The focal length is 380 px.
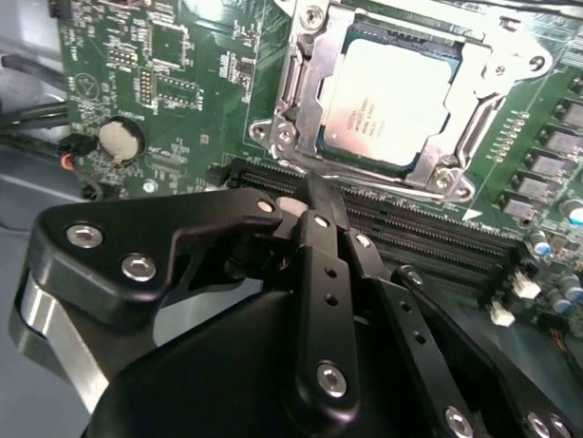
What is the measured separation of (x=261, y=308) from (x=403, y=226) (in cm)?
11.5

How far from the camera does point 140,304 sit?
6.8cm

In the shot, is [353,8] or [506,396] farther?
[353,8]

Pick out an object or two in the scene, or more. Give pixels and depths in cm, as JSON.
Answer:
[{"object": "round coin battery", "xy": [120, 140], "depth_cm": 18.0}, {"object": "green motherboard", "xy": [179, 75], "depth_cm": 16.3}, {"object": "cpu", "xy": [396, 99], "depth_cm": 14.3}]

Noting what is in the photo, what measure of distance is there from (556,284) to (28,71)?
0.290 meters

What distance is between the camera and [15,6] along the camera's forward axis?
0.574ft

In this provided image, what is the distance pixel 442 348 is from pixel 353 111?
0.092 m

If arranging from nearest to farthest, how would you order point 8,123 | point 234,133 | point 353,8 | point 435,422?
1. point 435,422
2. point 353,8
3. point 234,133
4. point 8,123

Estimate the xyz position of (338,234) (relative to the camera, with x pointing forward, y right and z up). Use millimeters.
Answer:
(132, 16, -5)

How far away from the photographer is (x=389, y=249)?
190 mm

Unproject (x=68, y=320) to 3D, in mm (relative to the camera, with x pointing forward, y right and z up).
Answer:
(68, -41, -19)

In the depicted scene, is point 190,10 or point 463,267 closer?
point 190,10

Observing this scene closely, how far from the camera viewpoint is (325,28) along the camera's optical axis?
136 millimetres

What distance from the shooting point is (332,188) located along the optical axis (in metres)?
0.154

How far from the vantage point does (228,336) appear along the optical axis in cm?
7.3

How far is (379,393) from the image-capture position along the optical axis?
76 millimetres

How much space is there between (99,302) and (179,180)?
0.133 m

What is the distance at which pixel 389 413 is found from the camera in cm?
7.2
